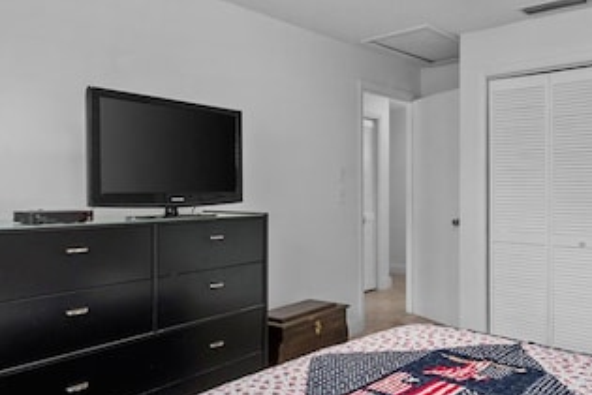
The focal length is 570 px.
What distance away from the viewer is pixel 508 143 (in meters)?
3.94

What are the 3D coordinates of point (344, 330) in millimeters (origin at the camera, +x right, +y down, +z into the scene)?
(356, 915, 3909)

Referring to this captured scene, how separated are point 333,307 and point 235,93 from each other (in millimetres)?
1564

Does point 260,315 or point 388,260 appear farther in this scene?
point 388,260

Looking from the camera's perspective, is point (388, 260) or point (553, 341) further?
point (388, 260)

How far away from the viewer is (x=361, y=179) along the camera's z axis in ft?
15.5

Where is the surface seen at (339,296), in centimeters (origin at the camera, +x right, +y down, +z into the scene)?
(37, 79, 452)

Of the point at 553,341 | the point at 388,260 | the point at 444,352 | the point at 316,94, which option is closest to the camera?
the point at 444,352

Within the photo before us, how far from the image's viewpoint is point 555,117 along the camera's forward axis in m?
3.65

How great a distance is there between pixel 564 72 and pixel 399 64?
1734 millimetres

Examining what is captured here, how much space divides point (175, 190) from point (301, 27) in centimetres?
182

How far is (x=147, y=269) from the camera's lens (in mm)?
2687

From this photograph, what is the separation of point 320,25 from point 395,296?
10.7ft

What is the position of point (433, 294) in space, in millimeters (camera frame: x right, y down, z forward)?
(1272, 892, 5059)

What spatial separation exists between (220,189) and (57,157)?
783 millimetres

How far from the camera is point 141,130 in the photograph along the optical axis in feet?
9.35

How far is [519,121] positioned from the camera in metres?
3.86

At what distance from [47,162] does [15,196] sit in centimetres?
22

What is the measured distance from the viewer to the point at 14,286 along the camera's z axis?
229cm

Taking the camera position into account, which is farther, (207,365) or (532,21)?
(532,21)

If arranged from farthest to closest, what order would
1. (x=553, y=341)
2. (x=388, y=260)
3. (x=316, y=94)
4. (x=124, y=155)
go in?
1. (x=388, y=260)
2. (x=316, y=94)
3. (x=553, y=341)
4. (x=124, y=155)

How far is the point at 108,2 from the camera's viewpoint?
325 cm

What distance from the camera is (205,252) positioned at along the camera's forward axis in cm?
293
